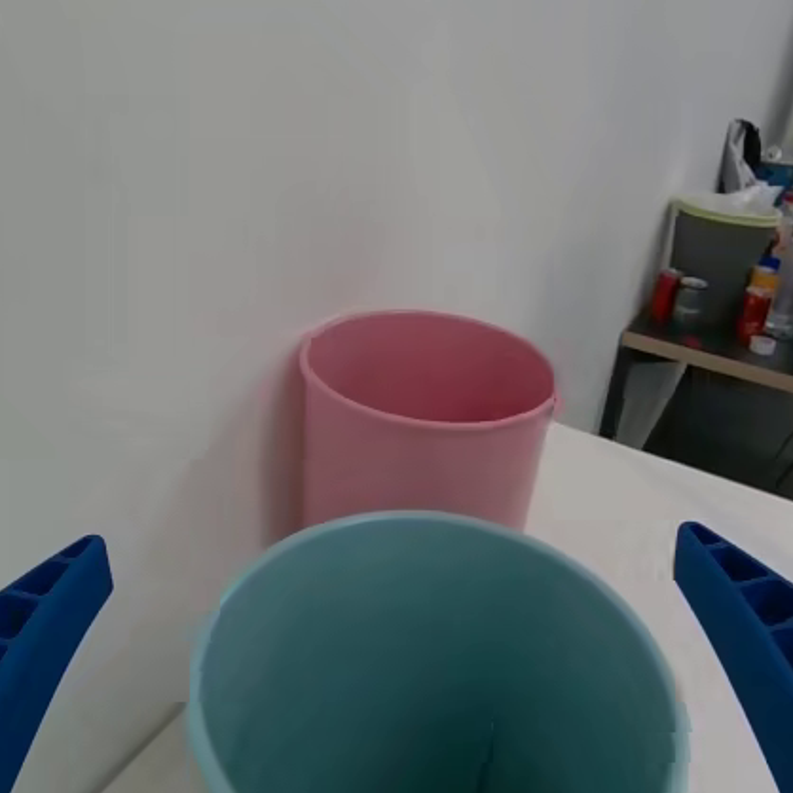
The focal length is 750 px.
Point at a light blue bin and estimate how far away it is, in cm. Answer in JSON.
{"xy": [441, 719], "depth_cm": 36.7}
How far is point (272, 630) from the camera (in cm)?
30.7
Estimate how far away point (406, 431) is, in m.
0.41
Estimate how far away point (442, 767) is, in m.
0.38
